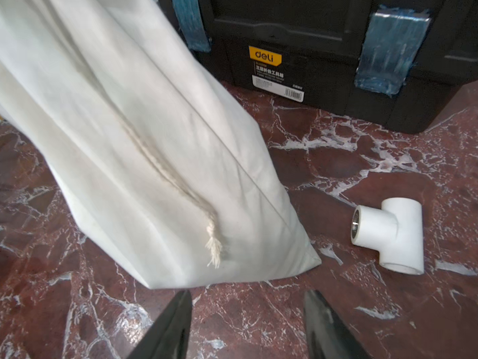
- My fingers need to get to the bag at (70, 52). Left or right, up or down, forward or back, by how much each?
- 72 millimetres to the left, 88 millimetres up, 38 millimetres forward
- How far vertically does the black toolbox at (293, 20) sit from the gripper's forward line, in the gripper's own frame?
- 117 millimetres up
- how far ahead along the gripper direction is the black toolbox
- 233 millimetres
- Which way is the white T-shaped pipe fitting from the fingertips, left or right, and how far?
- 131 millimetres to the right
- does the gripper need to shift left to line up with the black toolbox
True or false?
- False
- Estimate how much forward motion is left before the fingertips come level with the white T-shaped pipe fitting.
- 106 millimetres
